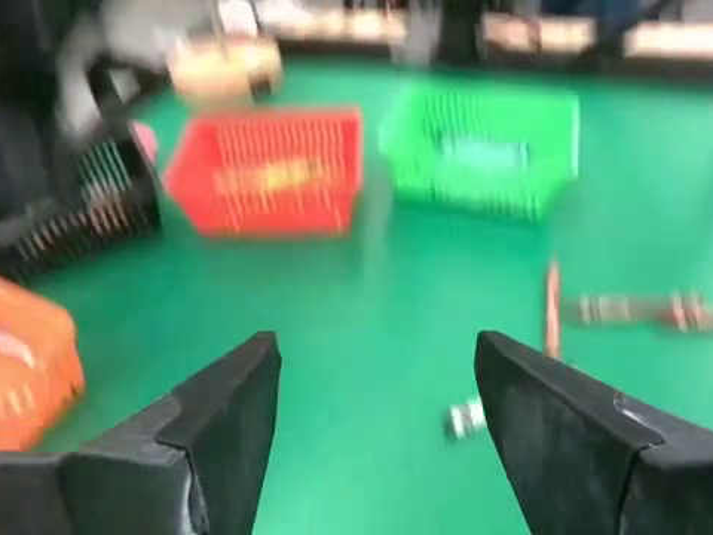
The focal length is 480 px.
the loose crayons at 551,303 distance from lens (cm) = 33.1
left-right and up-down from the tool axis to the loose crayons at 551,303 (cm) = 14.0 right, then 7.8 down
